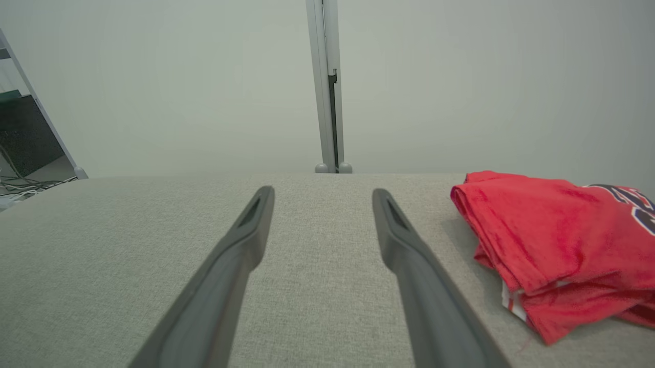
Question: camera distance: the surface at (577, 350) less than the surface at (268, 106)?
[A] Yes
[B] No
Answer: A

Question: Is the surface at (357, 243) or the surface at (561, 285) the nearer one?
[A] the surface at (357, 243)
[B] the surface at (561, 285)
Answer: B

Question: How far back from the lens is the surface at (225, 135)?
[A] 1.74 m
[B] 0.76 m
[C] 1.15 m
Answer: B

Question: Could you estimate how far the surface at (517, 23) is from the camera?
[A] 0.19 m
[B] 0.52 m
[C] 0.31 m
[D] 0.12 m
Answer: B

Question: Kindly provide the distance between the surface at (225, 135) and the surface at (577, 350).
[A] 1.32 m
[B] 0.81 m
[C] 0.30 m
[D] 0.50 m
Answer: B

